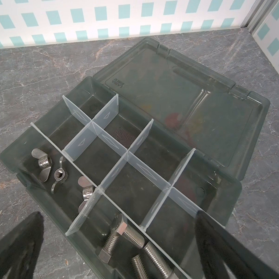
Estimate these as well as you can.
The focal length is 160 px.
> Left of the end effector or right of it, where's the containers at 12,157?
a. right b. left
b
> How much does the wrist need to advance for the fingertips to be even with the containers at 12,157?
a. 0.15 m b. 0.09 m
a
